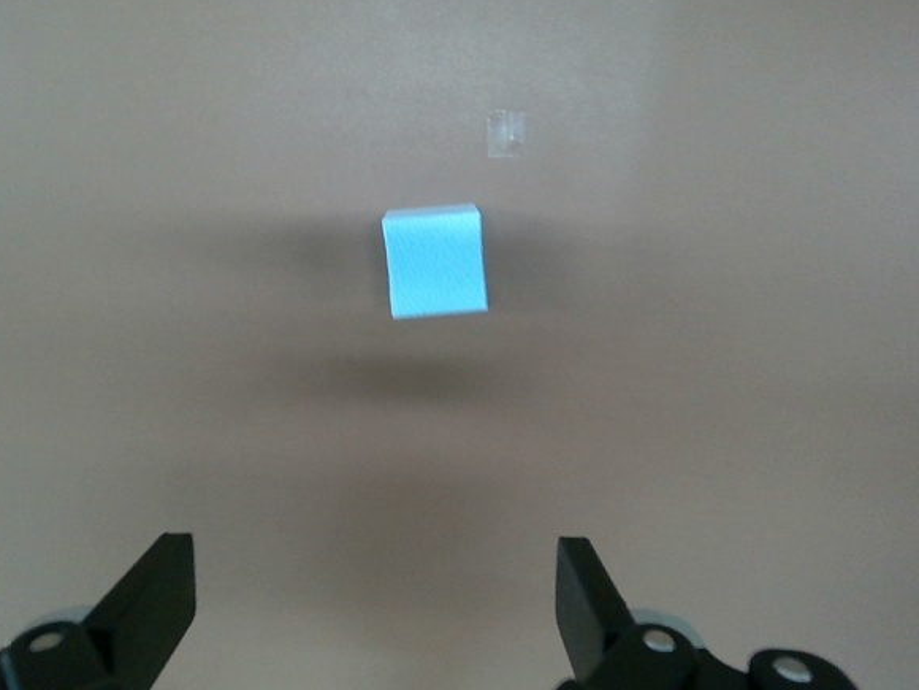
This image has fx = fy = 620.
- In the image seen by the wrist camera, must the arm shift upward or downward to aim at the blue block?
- Up
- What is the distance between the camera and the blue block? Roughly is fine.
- 37 centimetres
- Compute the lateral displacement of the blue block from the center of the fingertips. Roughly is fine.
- 2 centimetres right
